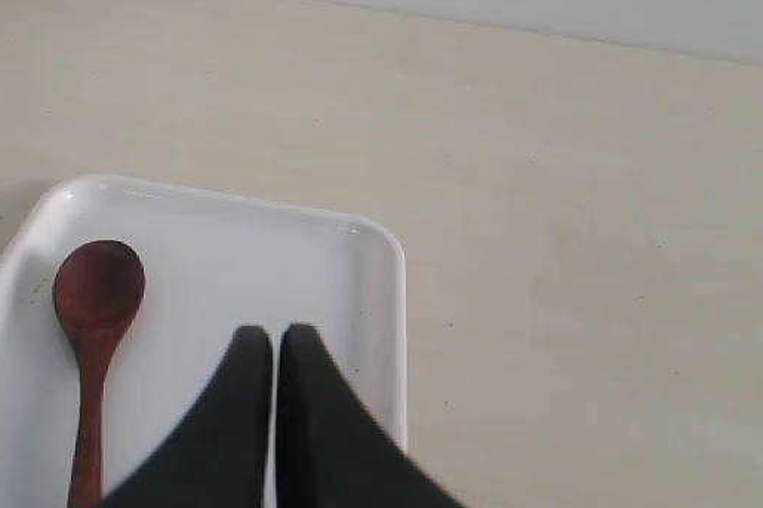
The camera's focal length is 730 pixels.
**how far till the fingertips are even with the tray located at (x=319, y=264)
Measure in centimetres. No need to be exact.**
About 25 centimetres.

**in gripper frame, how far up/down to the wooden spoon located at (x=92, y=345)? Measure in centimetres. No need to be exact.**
11 centimetres down.

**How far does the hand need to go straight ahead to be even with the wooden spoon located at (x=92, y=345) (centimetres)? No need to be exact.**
About 17 centimetres.

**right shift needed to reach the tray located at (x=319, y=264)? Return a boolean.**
True

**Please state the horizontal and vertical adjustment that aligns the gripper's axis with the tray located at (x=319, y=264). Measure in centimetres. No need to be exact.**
2 centimetres right, 10 centimetres down.

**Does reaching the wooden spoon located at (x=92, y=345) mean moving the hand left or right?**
Left.

